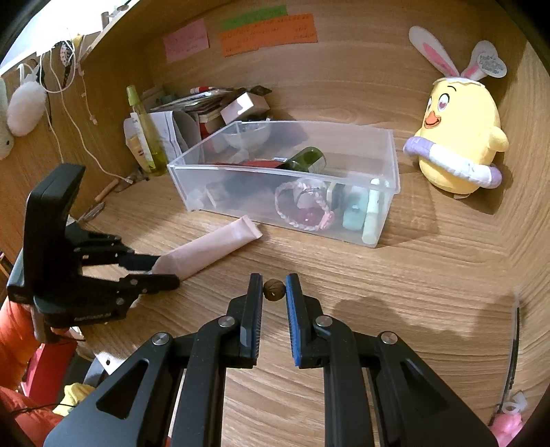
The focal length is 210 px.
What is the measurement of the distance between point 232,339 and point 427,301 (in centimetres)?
16.8

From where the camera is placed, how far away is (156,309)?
17.9cm

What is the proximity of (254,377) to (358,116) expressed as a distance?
0.422m

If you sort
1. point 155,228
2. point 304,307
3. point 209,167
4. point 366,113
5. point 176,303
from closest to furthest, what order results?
point 304,307, point 176,303, point 209,167, point 155,228, point 366,113

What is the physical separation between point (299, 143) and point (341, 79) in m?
0.160

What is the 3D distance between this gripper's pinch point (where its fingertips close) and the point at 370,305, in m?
0.088

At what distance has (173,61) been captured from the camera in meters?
0.377

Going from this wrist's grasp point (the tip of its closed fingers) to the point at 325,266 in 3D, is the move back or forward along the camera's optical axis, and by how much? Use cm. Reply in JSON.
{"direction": "forward", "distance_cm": 6.2}

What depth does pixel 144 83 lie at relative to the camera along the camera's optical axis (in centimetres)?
41.6

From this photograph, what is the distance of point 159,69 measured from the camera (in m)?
0.402

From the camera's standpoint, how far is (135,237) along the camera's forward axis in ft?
0.885

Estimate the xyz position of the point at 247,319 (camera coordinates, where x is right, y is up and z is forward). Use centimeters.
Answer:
(-1.0, -3.7, 8.1)

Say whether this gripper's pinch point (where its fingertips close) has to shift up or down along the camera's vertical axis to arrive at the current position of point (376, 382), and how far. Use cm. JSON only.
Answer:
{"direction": "down", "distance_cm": 1.8}

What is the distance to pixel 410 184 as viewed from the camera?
0.862ft

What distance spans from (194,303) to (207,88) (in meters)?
0.453

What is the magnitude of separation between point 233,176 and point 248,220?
5.2cm

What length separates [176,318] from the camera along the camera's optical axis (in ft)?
0.559

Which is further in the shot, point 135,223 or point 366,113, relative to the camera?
point 366,113

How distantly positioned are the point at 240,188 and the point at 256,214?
3.7 cm

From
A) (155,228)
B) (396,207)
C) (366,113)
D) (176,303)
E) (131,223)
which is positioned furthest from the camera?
(366,113)

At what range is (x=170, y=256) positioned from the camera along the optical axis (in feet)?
0.646

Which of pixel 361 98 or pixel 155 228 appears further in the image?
pixel 361 98

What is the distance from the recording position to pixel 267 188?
0.201 metres

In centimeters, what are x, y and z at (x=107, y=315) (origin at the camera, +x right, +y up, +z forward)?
(-12.3, -6.5, 11.4)

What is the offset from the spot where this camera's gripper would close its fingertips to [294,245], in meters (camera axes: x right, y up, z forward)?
(0.022, 0.019, 0.088)

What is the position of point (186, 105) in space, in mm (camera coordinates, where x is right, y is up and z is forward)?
(-153, 222, 315)
